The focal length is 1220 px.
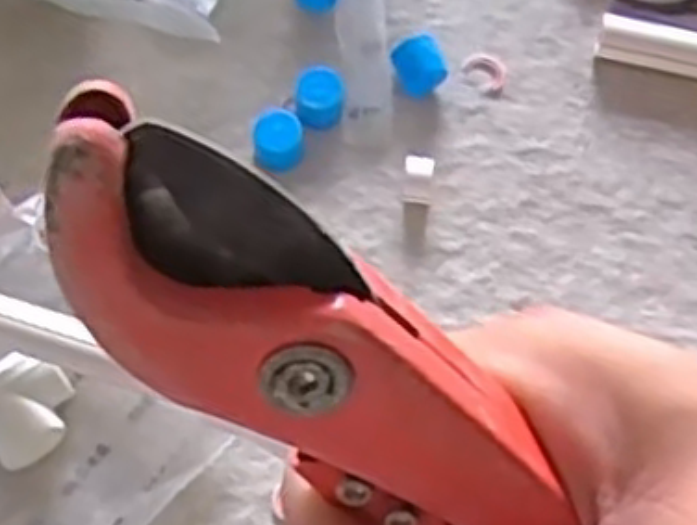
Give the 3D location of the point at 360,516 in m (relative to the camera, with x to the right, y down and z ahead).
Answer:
(0.002, 0.052, 0.251)

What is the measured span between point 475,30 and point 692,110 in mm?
113

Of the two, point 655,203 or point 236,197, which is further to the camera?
point 655,203

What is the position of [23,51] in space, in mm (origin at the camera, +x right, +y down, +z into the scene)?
(-159, -103, 594)

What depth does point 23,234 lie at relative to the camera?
1.762 ft

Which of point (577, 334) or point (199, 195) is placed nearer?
point (199, 195)

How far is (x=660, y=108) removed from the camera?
0.599 metres

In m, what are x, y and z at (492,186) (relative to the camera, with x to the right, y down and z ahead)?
(0.068, -0.036, 0.579)

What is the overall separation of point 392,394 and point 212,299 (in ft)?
0.121

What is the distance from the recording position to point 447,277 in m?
0.563

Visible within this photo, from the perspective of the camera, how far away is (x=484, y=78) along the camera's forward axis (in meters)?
0.599

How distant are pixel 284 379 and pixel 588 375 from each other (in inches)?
2.61

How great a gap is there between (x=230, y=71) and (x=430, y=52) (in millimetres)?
98

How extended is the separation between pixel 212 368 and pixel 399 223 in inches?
14.27

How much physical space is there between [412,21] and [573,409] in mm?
399

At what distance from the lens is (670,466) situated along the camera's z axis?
0.240 m

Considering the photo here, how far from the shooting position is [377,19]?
59.3cm

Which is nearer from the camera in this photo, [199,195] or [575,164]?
[199,195]

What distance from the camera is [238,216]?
0.673 ft

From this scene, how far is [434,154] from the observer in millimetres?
585

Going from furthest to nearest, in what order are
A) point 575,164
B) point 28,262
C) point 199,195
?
point 575,164, point 28,262, point 199,195

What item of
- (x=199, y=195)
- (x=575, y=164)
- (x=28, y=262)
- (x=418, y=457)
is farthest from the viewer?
(x=575, y=164)

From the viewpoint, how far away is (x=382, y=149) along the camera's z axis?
582 millimetres
